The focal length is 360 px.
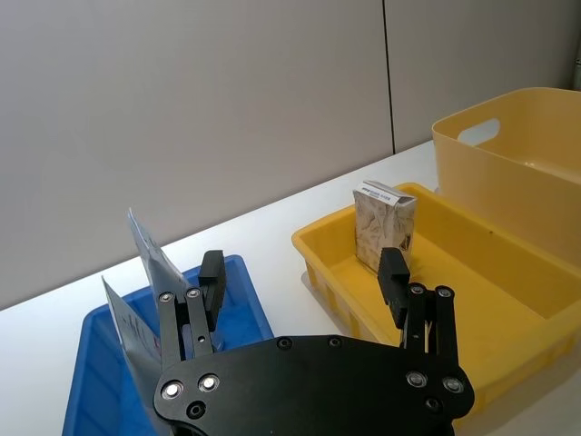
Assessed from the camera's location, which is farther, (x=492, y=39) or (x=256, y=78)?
(x=492, y=39)

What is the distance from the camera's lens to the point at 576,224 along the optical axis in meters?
0.330

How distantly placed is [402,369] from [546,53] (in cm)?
88.9

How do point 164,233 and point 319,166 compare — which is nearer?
point 164,233

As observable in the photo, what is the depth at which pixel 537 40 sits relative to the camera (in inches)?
27.91

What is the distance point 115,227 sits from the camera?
0.523 metres

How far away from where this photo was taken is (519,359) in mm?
248

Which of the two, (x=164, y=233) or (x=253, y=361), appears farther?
(x=164, y=233)

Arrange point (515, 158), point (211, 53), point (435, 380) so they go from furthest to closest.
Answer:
point (515, 158), point (211, 53), point (435, 380)

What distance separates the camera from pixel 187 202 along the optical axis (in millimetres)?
558

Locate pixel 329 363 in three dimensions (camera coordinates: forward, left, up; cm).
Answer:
(11.7, -1.3, -4.7)

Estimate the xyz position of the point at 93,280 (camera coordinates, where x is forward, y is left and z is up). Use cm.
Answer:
(53.6, 29.6, -9.3)

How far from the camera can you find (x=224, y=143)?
539mm

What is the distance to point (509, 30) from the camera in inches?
26.20

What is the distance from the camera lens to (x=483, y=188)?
418 mm

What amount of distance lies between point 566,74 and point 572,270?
74.2 cm

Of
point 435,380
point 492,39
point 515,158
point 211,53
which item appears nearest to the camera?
point 435,380

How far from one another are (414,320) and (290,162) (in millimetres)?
489

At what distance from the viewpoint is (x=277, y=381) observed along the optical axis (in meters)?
0.111

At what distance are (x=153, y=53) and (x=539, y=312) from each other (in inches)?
20.28

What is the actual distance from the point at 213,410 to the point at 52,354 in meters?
0.436

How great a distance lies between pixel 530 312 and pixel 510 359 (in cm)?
12.5

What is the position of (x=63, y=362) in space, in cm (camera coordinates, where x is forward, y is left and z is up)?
(41.8, 26.8, -17.0)
